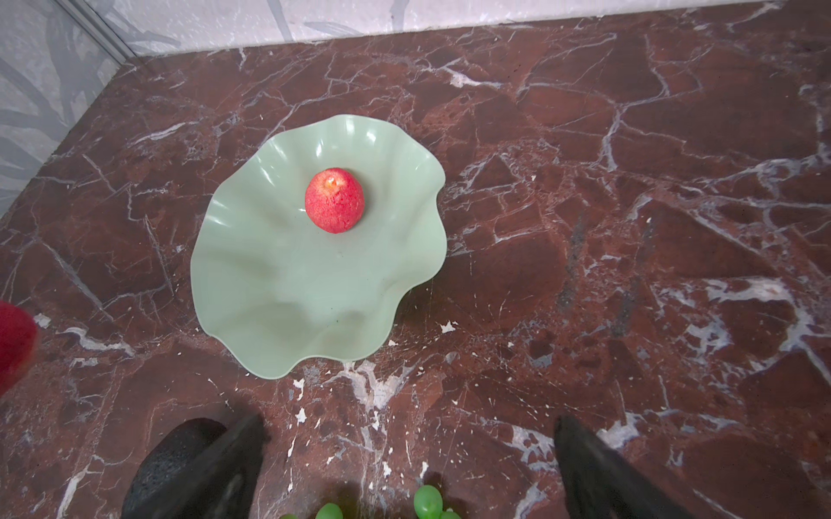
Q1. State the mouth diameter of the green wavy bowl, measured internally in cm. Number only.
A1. 20.7

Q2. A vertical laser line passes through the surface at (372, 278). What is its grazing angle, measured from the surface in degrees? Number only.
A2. 86

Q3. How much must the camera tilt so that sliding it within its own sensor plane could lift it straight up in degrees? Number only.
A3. 64

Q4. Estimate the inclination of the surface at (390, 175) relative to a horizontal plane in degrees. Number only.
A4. 52

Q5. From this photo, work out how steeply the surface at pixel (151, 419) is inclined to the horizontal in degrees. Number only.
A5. 0

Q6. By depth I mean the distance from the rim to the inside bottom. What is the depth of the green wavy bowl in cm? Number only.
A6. 5.9

